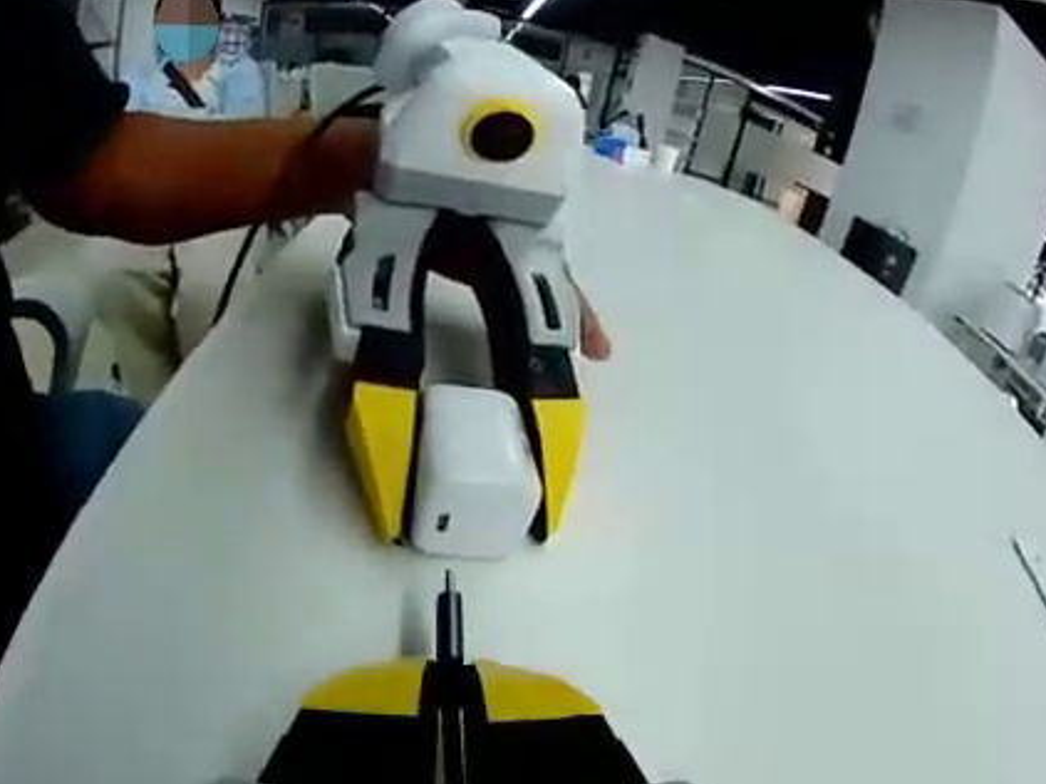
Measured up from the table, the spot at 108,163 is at 76 mm.
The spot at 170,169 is 68 mm above the table.
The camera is 134 mm above the table.
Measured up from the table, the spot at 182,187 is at 56 mm.
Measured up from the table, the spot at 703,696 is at 0 mm.
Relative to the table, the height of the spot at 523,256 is 67 mm.
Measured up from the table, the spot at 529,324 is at 50 mm.
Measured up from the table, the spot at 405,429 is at 30 mm.
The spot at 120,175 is 67 mm above the table.
